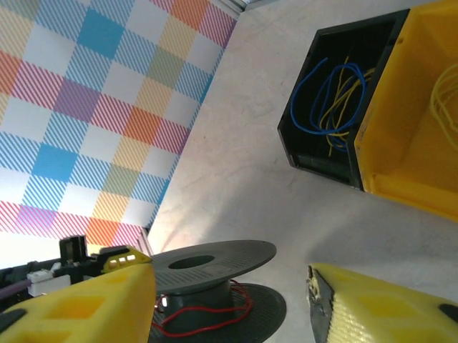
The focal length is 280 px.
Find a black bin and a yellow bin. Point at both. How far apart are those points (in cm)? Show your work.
Black bin: at (368, 39), depth ≈ 32.3 cm
Yellow bin: at (408, 158), depth ≈ 30.1 cm
Gap across the image ≈ 14.3 cm
Depth gap = 32.3 - 30.1 = 2.2 cm
Straight-line distance = √(gap across the image² + depth gap²) = √(14.3² + 2.2²) = 14.5 cm
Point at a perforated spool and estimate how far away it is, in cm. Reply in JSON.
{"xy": [236, 257], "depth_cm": 31.0}
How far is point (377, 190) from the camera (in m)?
0.288
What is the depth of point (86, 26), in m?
0.670
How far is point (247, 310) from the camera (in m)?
0.320
